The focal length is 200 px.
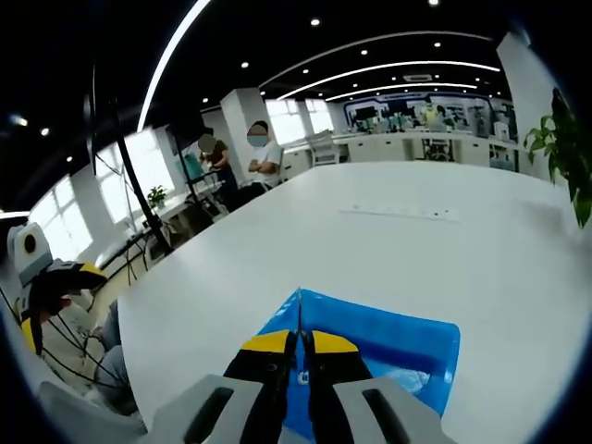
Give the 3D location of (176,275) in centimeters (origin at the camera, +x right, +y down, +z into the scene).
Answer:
(-30.8, 9.8, 41.6)

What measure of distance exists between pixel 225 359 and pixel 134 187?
2.442 ft

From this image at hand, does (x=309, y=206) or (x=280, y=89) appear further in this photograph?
(x=280, y=89)

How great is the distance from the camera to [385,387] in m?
0.05

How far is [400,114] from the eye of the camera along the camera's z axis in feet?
13.01

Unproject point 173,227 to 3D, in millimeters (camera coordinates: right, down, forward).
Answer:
(-1735, -130, 2309)

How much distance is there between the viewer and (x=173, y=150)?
1526 mm

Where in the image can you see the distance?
[255, 153]

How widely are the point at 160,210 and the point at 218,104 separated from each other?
10.589 ft

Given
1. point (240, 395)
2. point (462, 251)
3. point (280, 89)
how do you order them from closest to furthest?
point (240, 395) < point (462, 251) < point (280, 89)

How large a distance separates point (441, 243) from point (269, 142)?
202.7 centimetres

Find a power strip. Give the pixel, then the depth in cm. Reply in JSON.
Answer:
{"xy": [398, 212], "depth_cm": 39.9}

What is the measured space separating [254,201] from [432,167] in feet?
2.49

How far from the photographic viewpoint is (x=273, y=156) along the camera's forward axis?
1.90 metres

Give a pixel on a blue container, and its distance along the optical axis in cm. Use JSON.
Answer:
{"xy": [407, 338], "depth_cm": 13.9}

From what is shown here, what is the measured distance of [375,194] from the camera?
1.692 ft

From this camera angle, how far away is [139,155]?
2.78 meters

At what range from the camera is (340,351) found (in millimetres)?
75

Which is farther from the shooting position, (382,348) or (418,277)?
(418,277)

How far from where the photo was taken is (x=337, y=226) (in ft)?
1.37
